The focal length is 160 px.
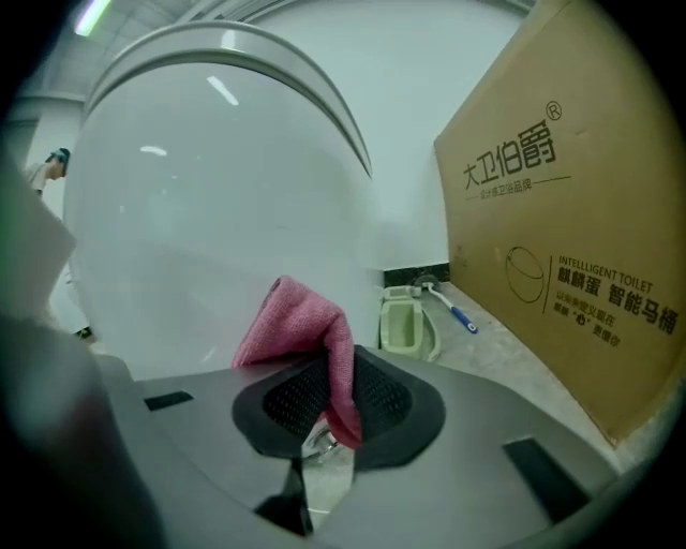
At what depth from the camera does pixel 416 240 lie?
2.184 ft

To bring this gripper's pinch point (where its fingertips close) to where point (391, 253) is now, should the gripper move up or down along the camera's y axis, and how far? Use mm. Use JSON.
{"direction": "up", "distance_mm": 125}

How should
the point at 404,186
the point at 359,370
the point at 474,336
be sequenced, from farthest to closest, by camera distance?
the point at 404,186
the point at 474,336
the point at 359,370

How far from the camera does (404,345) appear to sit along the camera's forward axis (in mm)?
333

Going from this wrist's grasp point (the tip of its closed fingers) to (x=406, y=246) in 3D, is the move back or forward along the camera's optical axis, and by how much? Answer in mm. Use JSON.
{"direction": "forward", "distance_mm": 571}

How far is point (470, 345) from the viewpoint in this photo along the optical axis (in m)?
0.291

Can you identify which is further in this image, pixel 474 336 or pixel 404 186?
pixel 404 186

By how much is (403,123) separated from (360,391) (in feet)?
3.078

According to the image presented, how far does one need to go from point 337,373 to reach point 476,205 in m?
0.544

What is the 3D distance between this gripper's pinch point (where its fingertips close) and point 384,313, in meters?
0.263

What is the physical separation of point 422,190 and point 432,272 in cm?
37.0

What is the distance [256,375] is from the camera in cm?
6.2

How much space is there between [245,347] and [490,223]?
1.744ft

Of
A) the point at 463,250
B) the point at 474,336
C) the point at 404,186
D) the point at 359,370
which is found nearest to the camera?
the point at 359,370

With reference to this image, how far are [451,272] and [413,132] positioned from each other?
67.0 centimetres

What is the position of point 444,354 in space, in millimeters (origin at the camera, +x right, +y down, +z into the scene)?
(221, 185, 295)

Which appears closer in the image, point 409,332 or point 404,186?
point 409,332

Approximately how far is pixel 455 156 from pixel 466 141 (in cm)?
9.9

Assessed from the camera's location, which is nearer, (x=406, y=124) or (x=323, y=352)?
(x=323, y=352)

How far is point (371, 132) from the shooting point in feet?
1.988

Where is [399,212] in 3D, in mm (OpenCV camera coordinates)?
(244, -247, 657)

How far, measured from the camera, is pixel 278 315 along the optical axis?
0.279 ft

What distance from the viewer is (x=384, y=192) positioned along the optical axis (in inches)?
25.89

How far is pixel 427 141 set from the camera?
1.885ft

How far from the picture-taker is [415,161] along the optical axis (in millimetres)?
609

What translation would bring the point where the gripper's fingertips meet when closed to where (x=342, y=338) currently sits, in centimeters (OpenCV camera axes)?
(0.7, -1.1, -1.2)

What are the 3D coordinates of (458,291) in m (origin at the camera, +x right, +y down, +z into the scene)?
(0.460, 0.085, 0.562)
